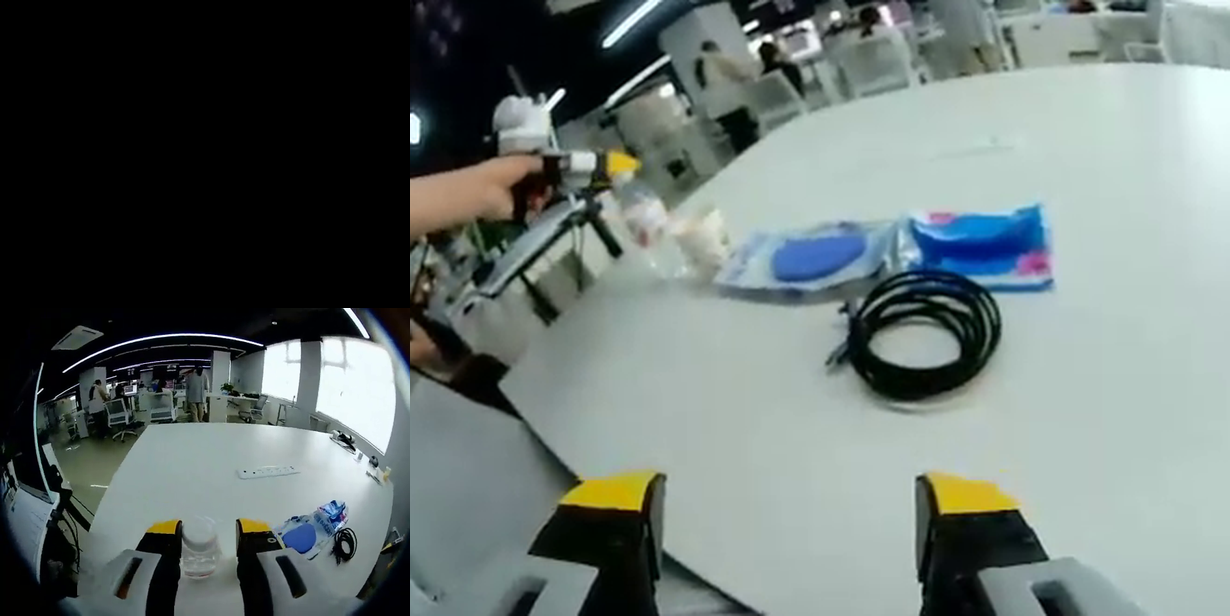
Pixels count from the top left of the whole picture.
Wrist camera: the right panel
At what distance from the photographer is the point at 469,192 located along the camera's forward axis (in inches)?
10.46

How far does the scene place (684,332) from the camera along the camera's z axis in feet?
1.37

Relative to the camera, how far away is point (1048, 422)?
0.20 meters

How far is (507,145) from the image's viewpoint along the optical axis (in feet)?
1.01

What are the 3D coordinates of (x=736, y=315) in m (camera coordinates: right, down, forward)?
(-0.087, 0.008, 0.404)

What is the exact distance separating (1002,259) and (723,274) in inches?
12.26

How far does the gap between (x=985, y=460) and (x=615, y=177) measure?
49.9 centimetres

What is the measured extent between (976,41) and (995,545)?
297.9 centimetres

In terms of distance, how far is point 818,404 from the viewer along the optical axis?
0.27 m

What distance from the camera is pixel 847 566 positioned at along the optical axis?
0.575 feet

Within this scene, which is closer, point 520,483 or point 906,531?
point 906,531

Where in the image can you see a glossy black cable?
(920, 328)

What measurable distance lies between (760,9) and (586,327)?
11.949ft

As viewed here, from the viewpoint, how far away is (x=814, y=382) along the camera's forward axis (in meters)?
0.29

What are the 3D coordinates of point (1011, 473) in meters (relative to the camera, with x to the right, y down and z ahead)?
(0.105, 0.090, 0.182)

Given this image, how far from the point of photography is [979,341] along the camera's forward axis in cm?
24.6

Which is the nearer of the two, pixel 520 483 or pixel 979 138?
pixel 520 483

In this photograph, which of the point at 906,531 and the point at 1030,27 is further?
the point at 1030,27
